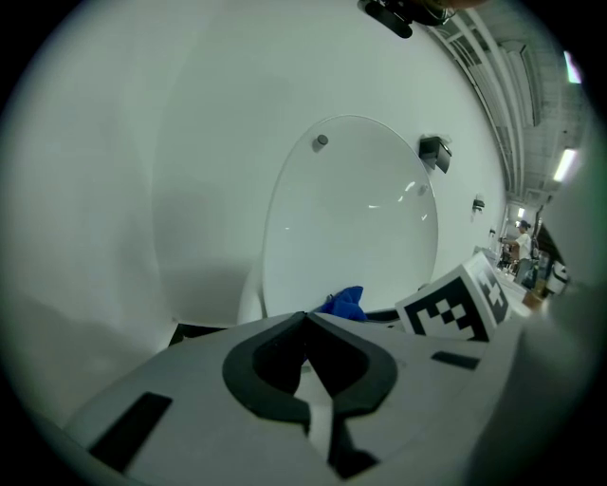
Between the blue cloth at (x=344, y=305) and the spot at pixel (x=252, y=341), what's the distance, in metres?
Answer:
0.164
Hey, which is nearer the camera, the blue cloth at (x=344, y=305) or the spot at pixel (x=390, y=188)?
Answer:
blue cloth at (x=344, y=305)
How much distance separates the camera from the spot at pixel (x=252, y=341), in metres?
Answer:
0.063
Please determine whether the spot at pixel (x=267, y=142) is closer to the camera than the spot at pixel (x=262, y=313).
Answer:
No
